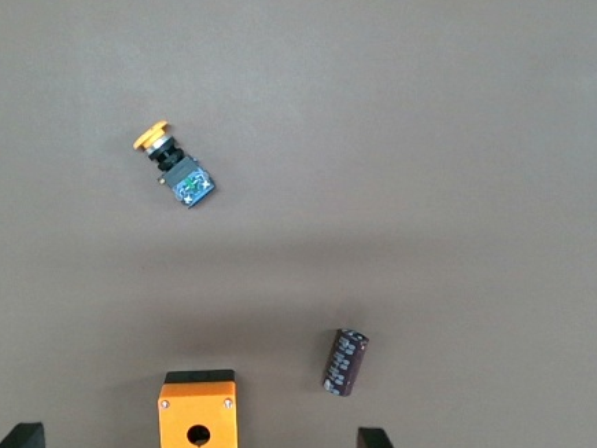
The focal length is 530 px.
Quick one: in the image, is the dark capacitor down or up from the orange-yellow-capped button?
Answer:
down
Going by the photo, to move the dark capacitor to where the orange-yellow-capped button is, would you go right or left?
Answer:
left
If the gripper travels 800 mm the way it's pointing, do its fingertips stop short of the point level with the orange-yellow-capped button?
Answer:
no
